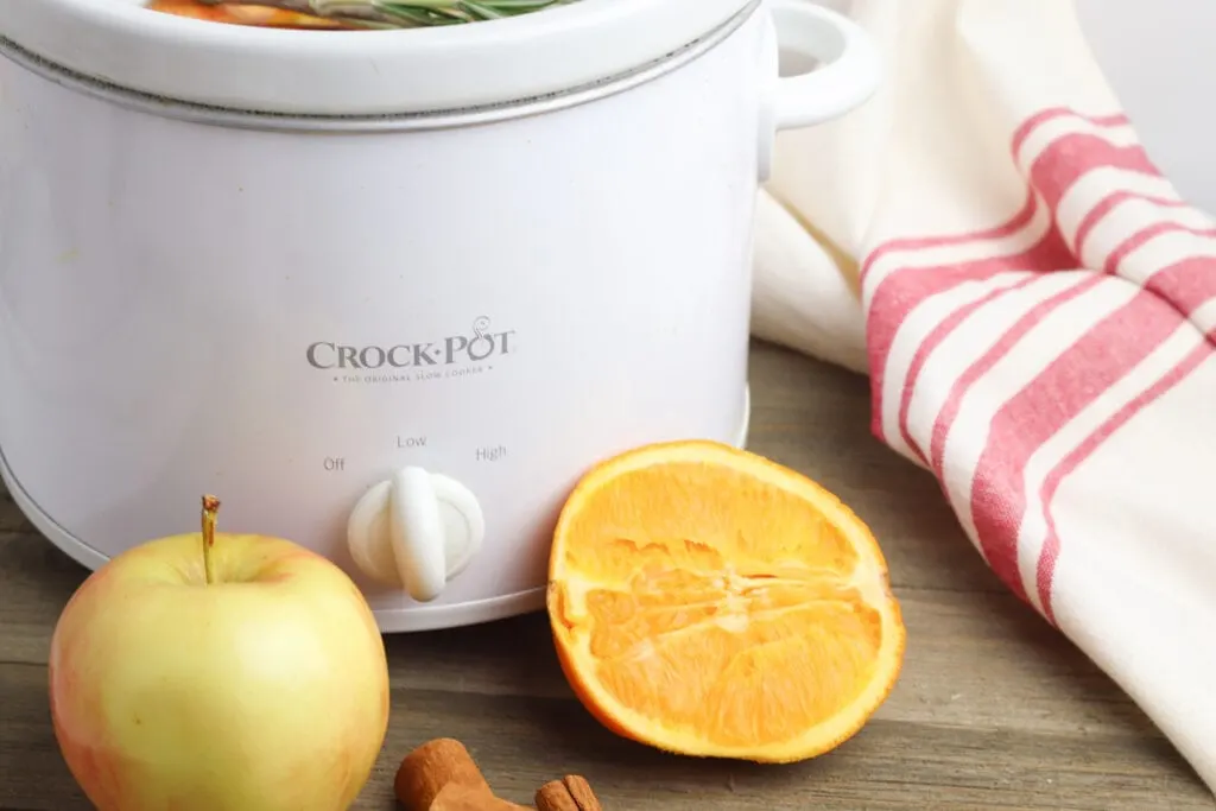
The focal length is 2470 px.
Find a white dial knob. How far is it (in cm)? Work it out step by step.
Position in the image: (416, 531)
Edges: (350, 549), (482, 515)
Size in pixels = sqrt((482 - 350)^2 + (549 - 515)^2) = 136 px
True size ≈ 3.3 cm
Depth = focal length * true size / size in pixels = 2470 * 3.3 / 136 = 59.9 cm
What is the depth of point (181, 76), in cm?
54.7
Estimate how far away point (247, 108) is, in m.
0.550
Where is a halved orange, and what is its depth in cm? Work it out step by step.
Position in the image: (720, 604)
Edges: (557, 524), (891, 690)
Size in pixels = sqrt((891 - 557)^2 + (690 - 524)^2) = 373 px
True size ≈ 9.2 cm
Depth = focal length * true size / size in pixels = 2470 * 9.2 / 373 = 60.9 cm
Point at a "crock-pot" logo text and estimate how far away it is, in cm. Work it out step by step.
Position in the image: (412, 356)
Edges: (312, 366), (512, 347)
Size in pixels = sqrt((512 - 312)^2 + (366 - 347)^2) = 201 px
True size ≈ 4.7 cm
Depth = focal length * true size / size in pixels = 2470 * 4.7 / 201 = 57.8 cm
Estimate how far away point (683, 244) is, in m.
0.606
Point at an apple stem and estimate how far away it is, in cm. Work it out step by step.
Position in the image: (209, 536)
Edges: (208, 585), (210, 496)
Size in pixels = sqrt((210 - 208)^2 + (585 - 496)^2) = 89 px
True size ≈ 2.0 cm
Depth = focal length * true size / size in pixels = 2470 * 2.0 / 89 = 55.5 cm
